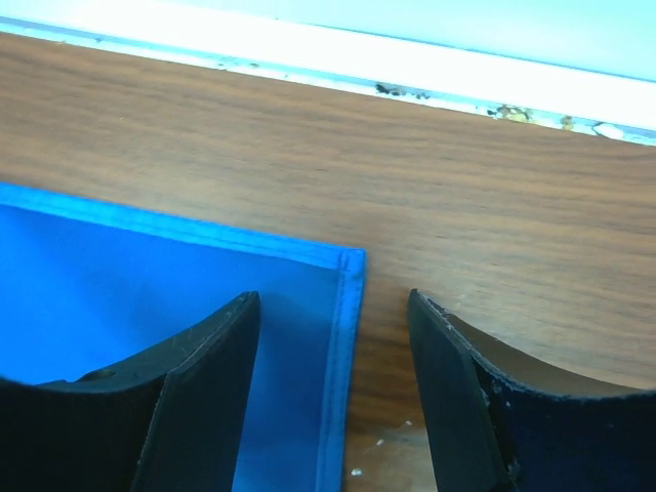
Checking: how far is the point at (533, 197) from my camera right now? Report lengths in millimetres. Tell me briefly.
I'd estimate 157mm.
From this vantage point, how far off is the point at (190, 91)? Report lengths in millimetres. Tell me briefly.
168mm, roughly.
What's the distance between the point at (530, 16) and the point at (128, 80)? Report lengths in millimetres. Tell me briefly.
Approximately 174mm.
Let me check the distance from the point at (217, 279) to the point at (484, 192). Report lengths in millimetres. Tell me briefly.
The distance is about 110mm.
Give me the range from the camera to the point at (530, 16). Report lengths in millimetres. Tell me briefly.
It's roughly 171mm from the lens.
